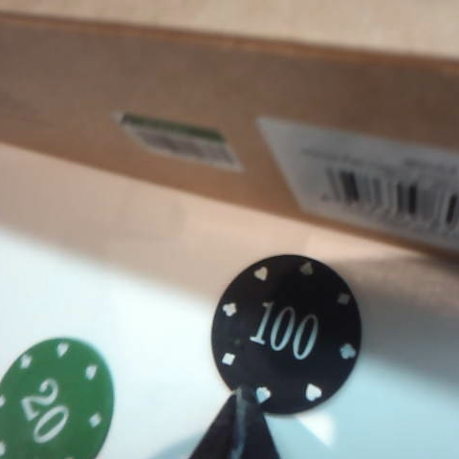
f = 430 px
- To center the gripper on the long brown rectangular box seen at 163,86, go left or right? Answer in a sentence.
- The lateral correction needed for the long brown rectangular box seen at 163,86 is to the left.
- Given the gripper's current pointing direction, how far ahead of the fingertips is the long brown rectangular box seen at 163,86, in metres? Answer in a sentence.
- The along-axis distance from the fingertips to the long brown rectangular box seen at 163,86 works out to 0.013 metres.
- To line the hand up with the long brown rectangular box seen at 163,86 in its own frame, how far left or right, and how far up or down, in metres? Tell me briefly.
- Shift 0.012 metres to the left and 0.063 metres up.
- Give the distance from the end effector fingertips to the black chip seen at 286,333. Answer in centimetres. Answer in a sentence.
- The black chip seen at 286,333 lies roughly 2.0 centimetres from the fingertips.
